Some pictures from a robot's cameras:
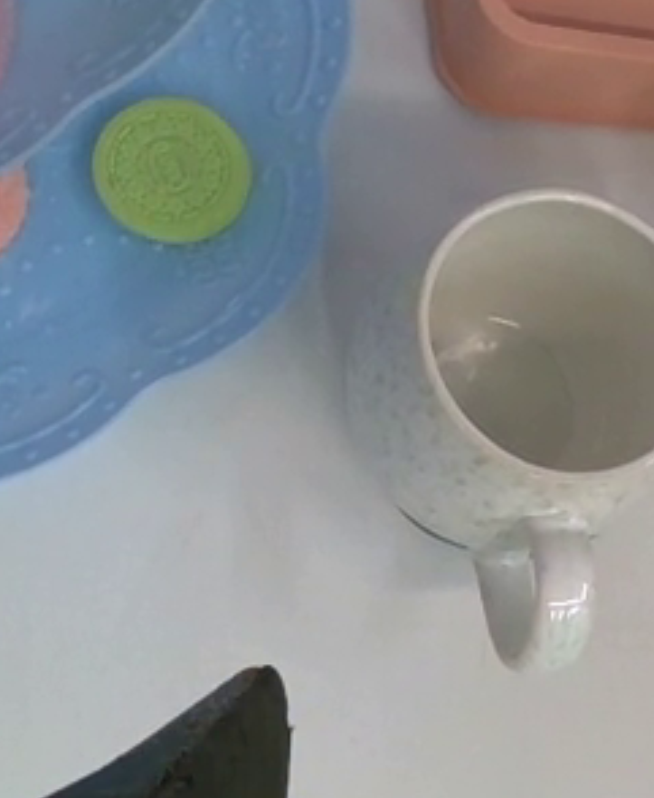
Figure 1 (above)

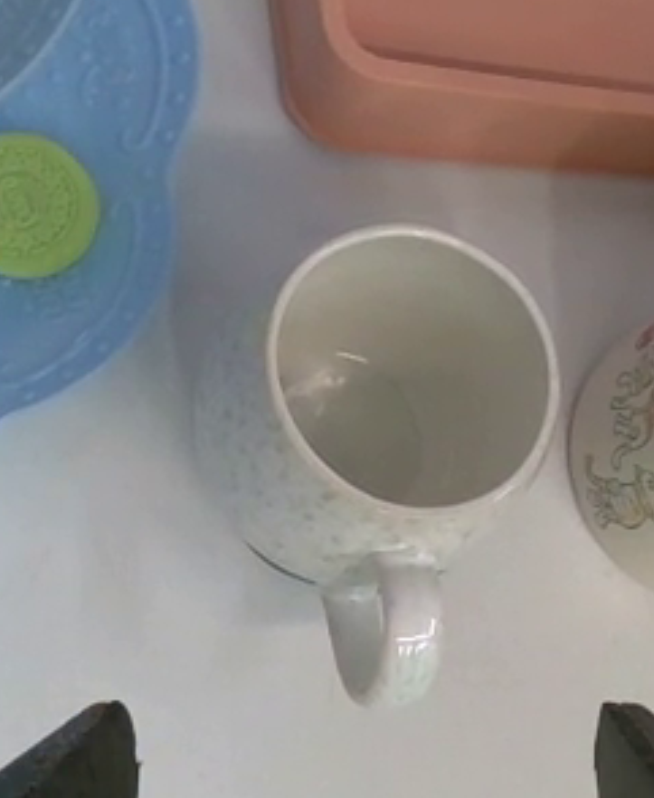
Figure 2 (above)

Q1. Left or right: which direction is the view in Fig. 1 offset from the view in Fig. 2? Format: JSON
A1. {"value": "left"}

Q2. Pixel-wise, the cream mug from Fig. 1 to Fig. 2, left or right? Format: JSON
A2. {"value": "left"}

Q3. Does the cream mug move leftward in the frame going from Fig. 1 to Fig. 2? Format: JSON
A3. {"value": "yes"}

